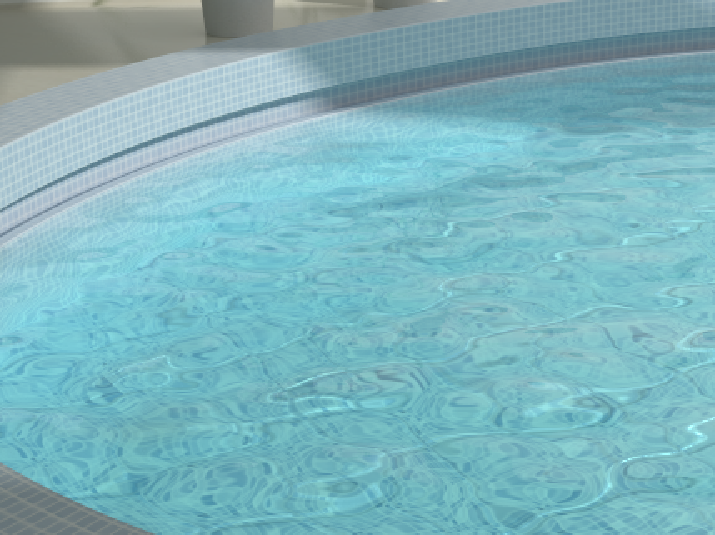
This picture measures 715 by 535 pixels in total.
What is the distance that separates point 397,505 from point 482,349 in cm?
87

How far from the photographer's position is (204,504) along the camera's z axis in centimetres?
333

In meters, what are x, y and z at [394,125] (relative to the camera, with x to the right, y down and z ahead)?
(0.15, -0.60, 6.24)

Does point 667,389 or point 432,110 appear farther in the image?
point 432,110

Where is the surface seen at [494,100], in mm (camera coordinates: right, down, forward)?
(607, -743, 6582)

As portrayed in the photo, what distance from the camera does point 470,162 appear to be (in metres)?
5.71

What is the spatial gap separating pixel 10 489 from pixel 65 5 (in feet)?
17.6

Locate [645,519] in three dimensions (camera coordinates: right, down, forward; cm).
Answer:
(61, 53, 324)

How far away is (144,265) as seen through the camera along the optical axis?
4.74 m

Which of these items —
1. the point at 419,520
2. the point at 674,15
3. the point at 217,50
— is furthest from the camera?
the point at 674,15

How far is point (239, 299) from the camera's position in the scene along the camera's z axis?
4.46 meters

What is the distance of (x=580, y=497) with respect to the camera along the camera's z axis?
332 cm

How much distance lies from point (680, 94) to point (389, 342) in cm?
297

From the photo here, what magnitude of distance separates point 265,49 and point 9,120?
1.36 meters

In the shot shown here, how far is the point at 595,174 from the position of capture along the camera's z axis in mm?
5528

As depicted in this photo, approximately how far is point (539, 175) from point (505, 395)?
6.13 feet

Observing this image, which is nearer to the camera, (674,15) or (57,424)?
(57,424)

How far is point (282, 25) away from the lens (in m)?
7.02

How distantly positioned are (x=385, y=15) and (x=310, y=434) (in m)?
3.51

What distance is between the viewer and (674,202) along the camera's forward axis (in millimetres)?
5200

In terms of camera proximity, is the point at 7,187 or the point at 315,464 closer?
the point at 315,464

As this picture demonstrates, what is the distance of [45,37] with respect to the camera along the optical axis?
694 centimetres

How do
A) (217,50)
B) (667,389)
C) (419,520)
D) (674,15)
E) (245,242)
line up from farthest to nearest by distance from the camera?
1. (674,15)
2. (217,50)
3. (245,242)
4. (667,389)
5. (419,520)
